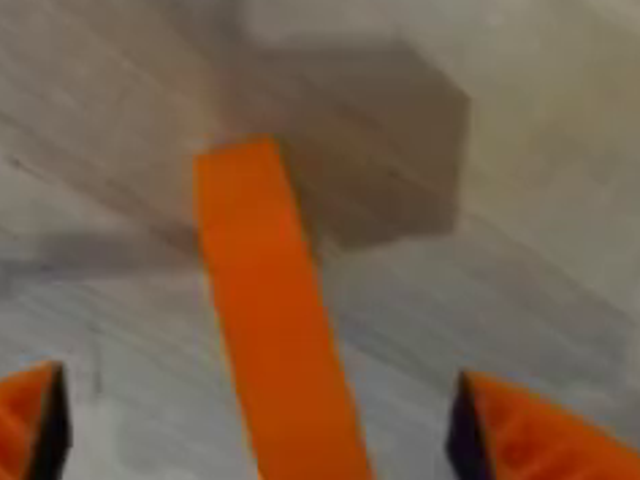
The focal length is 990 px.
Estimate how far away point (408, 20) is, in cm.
21.7
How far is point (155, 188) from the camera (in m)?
0.232
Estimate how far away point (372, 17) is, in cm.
21.6
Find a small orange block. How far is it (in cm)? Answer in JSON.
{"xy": [294, 391], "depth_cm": 17.5}
